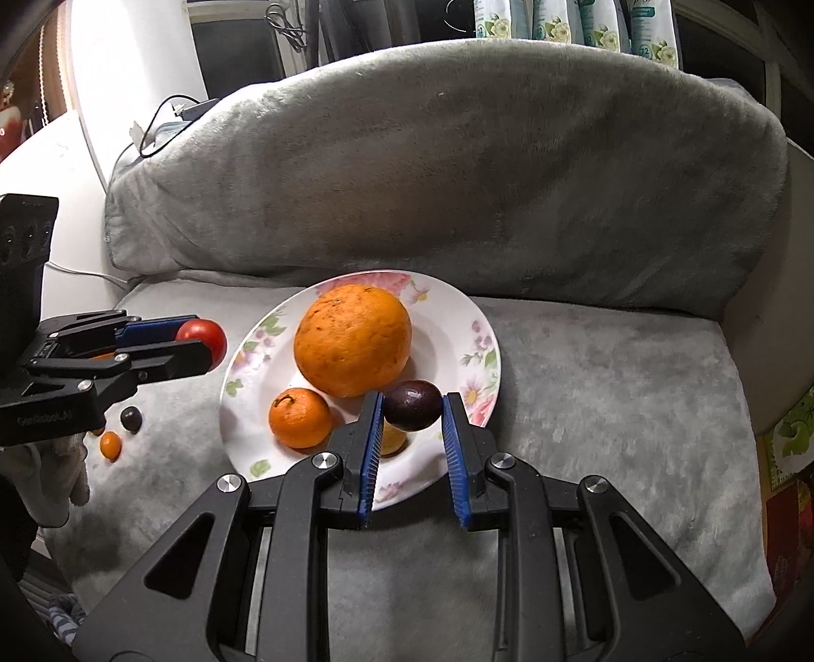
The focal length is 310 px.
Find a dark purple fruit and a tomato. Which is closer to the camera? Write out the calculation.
Dark purple fruit: pixel (412, 406), depth ≈ 11.4 cm
Tomato: pixel (204, 334), depth ≈ 13.8 cm
Compare the depths: 11.4 < 13.8
Answer: dark purple fruit
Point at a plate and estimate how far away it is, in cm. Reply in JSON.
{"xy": [458, 316], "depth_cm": 20.1}
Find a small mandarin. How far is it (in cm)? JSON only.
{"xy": [299, 418], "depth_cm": 15.6}
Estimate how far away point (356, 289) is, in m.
0.182
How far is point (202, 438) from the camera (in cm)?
18.8
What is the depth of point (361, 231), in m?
0.236
